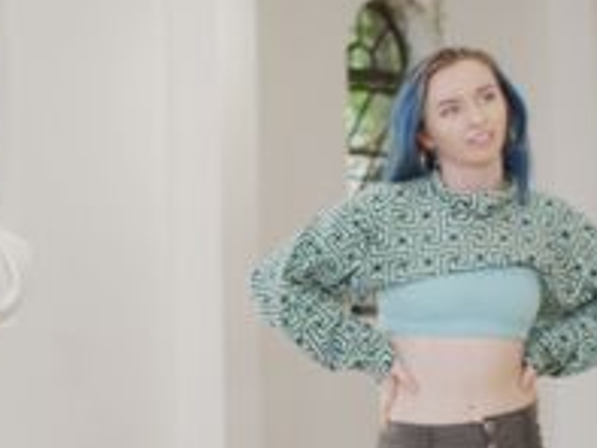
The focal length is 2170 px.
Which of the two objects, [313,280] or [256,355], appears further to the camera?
[256,355]

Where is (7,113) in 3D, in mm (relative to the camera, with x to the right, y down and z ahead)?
(-1211, -461, 9056)

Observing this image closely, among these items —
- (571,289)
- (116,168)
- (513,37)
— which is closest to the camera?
(571,289)

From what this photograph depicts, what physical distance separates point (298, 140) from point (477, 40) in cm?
146

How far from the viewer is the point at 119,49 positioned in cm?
956

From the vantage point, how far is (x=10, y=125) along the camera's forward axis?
9.05 meters

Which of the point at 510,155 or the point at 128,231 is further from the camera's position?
the point at 128,231

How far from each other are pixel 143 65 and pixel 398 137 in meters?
5.77

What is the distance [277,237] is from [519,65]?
221cm

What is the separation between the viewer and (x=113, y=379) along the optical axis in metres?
9.52

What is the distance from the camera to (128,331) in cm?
959

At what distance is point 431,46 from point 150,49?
2.06 meters

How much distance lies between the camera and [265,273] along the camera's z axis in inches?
162

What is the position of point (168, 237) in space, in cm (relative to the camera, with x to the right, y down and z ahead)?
(-58, 6, 975)

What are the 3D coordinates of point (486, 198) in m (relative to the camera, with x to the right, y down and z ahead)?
(0.34, -0.05, 3.90)

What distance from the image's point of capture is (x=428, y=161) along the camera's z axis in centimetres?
399

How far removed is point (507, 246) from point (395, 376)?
305mm

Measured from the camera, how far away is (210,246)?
9595 mm

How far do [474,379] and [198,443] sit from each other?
6.02 meters

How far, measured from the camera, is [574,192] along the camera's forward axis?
38.9 feet

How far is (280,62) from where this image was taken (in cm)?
1035

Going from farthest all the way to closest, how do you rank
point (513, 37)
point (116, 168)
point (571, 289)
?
point (513, 37)
point (116, 168)
point (571, 289)

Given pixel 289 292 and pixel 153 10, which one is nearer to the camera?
pixel 289 292
